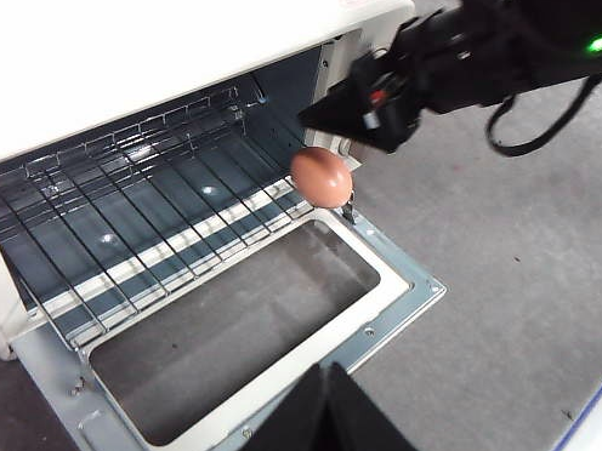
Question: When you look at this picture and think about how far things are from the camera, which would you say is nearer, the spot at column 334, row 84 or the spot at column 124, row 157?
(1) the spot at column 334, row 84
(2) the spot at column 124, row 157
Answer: (1) the spot at column 334, row 84

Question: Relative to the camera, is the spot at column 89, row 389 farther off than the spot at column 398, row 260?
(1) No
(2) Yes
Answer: (1) No

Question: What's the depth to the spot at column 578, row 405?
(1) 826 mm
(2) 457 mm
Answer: (2) 457 mm

